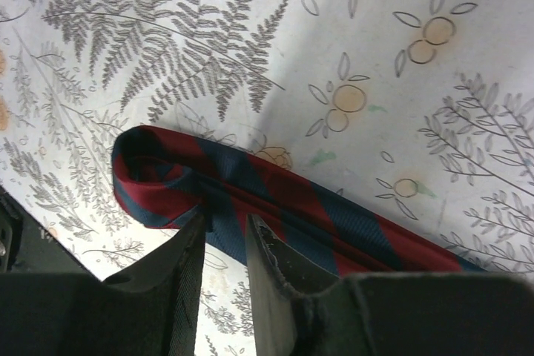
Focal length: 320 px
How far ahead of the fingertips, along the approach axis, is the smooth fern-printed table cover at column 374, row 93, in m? Approximately 0.027 m.
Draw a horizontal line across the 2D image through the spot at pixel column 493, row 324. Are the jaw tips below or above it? Above.
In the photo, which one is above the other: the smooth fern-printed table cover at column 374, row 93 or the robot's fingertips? The smooth fern-printed table cover at column 374, row 93.
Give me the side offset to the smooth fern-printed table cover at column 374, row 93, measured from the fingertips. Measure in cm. 5.9 cm right.
